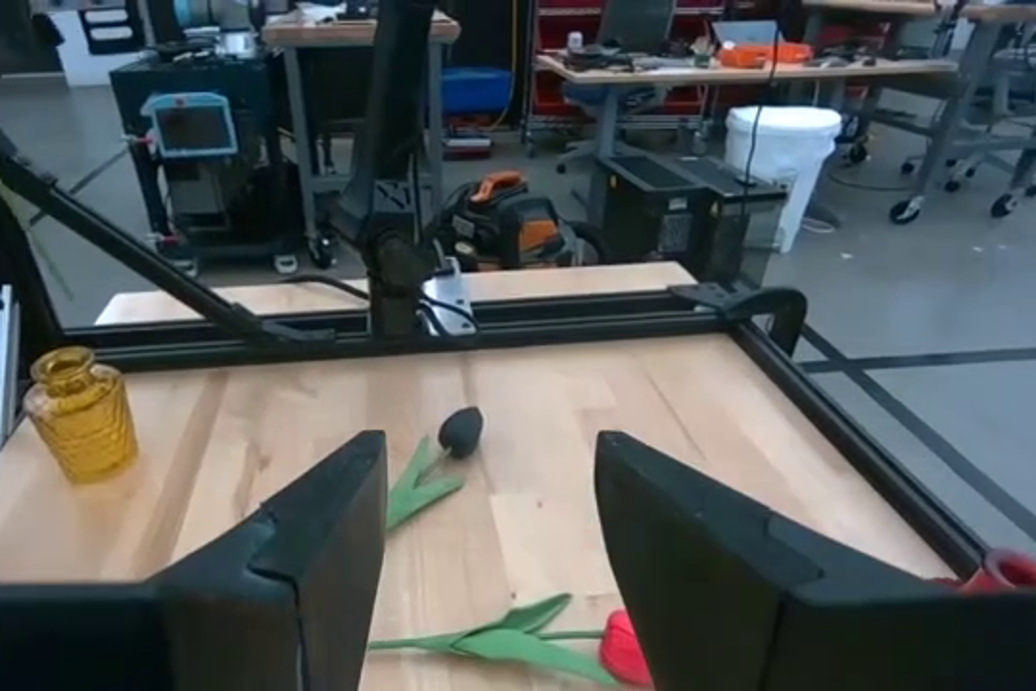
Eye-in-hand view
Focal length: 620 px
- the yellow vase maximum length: 11.1 cm
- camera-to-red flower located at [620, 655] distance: 35.2 cm
